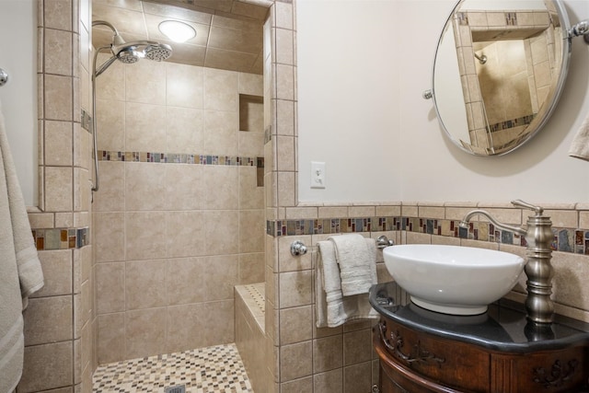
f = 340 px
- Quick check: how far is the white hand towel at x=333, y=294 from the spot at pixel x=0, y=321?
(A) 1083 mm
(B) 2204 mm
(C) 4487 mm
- A
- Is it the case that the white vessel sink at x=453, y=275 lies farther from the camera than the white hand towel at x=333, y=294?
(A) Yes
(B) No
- B
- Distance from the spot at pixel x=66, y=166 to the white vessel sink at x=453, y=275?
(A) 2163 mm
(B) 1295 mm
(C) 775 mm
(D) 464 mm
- B
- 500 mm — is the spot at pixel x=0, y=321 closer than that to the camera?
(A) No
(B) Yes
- A
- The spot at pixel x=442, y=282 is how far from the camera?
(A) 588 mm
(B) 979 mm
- B
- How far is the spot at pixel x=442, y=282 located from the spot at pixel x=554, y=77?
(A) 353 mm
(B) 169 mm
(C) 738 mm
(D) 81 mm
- C
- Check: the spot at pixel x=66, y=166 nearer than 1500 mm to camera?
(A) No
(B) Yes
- B
